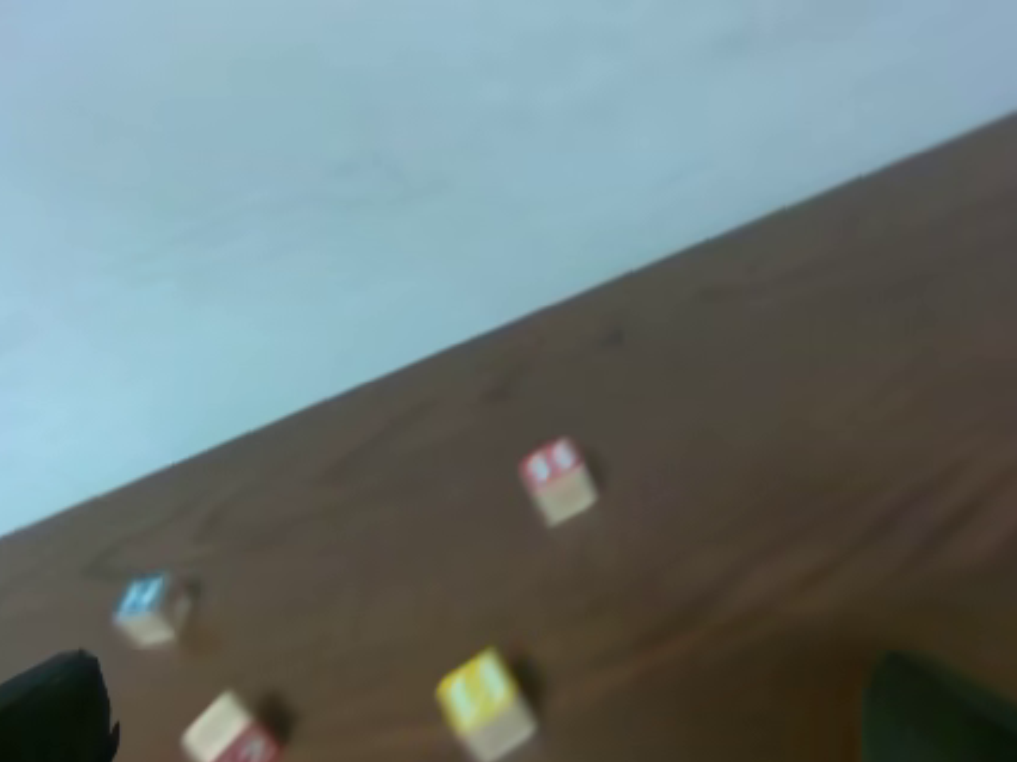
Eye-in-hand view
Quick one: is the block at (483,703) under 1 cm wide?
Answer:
No.
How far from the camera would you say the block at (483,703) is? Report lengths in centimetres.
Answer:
34.2 cm.
